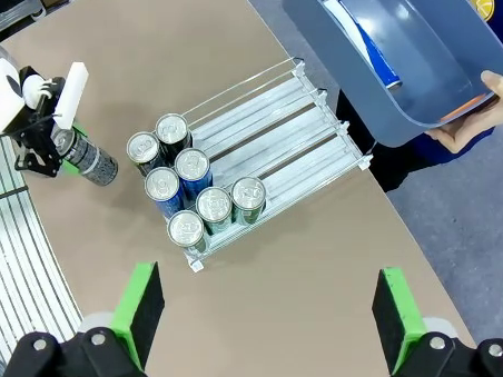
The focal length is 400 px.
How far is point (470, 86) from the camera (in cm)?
53.4
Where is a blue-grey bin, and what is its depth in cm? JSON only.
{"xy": [436, 42], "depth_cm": 55.2}
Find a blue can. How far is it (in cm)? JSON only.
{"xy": [163, 186], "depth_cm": 57.1}
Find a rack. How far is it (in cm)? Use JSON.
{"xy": [268, 128], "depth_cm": 76.2}
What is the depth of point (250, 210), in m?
0.579
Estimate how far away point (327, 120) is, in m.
0.770
